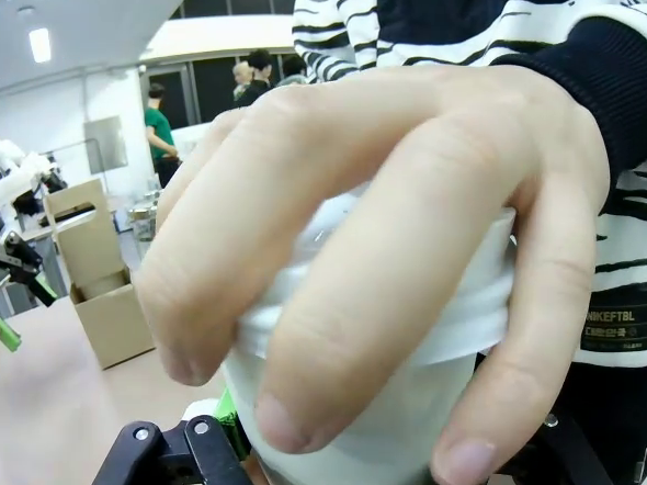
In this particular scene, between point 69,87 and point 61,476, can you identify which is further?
point 69,87

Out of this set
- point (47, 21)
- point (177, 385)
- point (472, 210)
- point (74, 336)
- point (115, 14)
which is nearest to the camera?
point (472, 210)

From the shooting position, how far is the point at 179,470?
4.07 inches

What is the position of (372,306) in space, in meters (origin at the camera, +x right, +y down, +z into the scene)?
(0.007, 0.010, 0.061)

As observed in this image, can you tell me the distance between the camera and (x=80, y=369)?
442mm

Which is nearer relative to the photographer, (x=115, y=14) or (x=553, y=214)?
(x=553, y=214)

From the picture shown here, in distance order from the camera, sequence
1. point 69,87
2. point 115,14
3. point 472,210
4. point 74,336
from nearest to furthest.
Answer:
1. point 472,210
2. point 74,336
3. point 115,14
4. point 69,87

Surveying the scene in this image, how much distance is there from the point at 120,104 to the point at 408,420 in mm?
6520

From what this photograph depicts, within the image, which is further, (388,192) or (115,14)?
(115,14)

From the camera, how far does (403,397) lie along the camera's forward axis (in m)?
0.087

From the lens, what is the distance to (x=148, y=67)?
5.338m

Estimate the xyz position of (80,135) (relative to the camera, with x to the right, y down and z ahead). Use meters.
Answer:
(-3.623, -1.633, 5.075)

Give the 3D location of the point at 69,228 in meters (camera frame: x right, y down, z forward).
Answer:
(-0.331, -0.021, 0.450)

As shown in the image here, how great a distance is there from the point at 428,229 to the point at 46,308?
0.838 metres

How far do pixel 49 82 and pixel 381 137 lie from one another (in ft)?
21.460

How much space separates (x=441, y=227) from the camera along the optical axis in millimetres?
63

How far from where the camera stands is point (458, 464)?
0.068 metres

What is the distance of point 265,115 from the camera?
74 mm

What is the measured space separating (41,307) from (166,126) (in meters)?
3.686

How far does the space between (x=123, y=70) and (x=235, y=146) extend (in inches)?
260.18

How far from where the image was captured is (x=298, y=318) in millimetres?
63

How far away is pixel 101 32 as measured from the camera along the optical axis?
11.883 ft

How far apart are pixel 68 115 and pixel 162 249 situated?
252.74 inches
